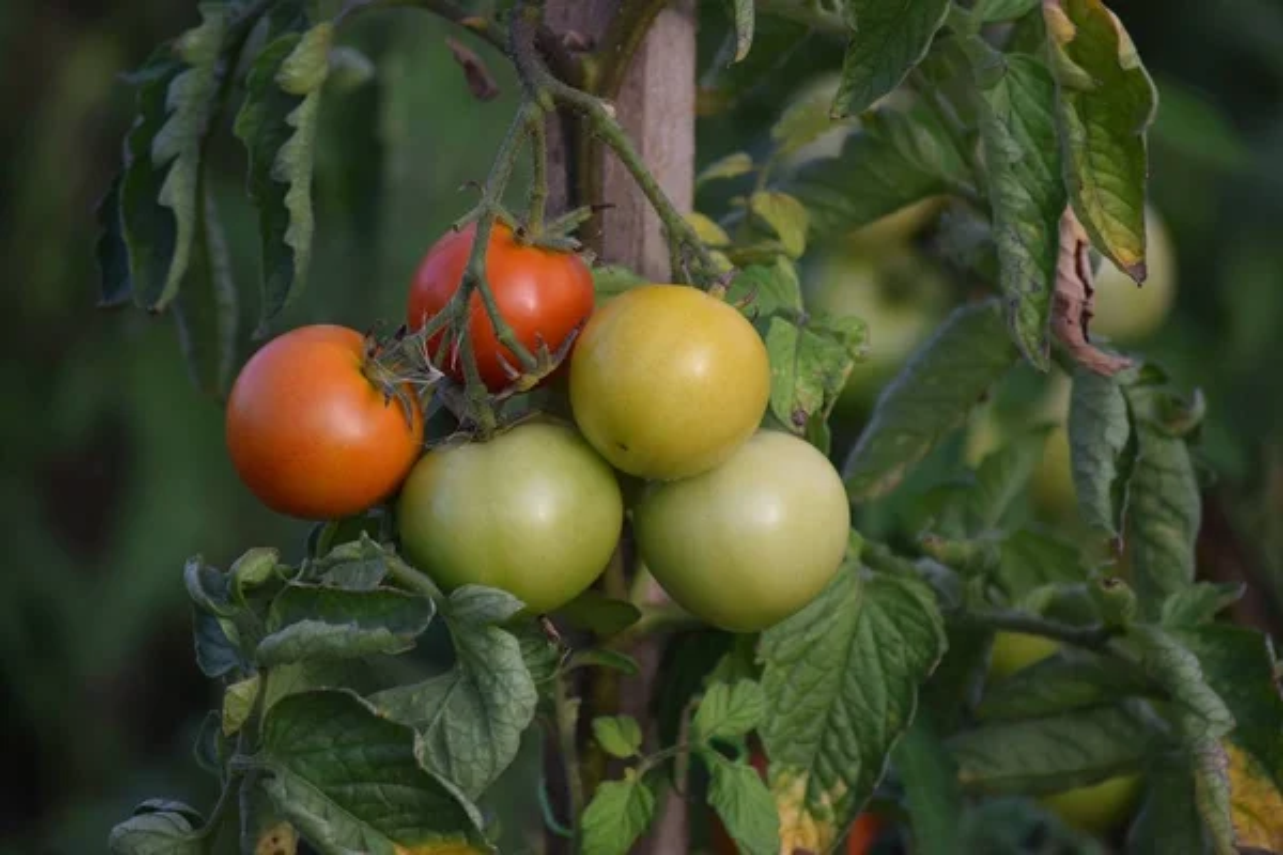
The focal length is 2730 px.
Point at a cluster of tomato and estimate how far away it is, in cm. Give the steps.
Position in the image: (548, 469)
Opposite edges: (236, 387), (843, 494)
Size in pixels = sqrt((843 - 236)**2 + (494 - 387)**2) = 616 px
True size ~ 16.9 cm
Depth = focal length * true size / size in pixels = 2730 * 16.9 / 616 = 74.9 cm
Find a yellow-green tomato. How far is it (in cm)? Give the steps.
Position in the image: (514, 514)
Opposite edges: (398, 514), (623, 516)
Size in pixels = sqrt((623 - 398)**2 + (516 - 514)**2) = 225 px
True size ~ 6.1 cm
Depth = focal length * true size / size in pixels = 2730 * 6.1 / 225 = 74.0 cm
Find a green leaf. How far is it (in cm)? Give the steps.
Position in the image: (1025, 195)
Opposite edges: (1016, 56), (1036, 366)
Size in pixels = sqrt((1036 - 1016)**2 + (366 - 56)**2) = 311 px
True size ~ 8.7 cm
Depth = focal length * true size / size in pixels = 2730 * 8.7 / 311 = 76.4 cm
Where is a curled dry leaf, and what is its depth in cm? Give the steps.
Position in the image: (1078, 300)
Opposite edges: (1065, 208), (1093, 370)
Size in pixels = sqrt((1093 - 1065)**2 + (370 - 208)**2) = 164 px
True size ~ 4.9 cm
Depth = focal length * true size / size in pixels = 2730 * 4.9 / 164 = 81.6 cm
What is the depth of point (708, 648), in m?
0.846
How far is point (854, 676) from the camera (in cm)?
82.7
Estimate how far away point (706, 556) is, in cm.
75.8
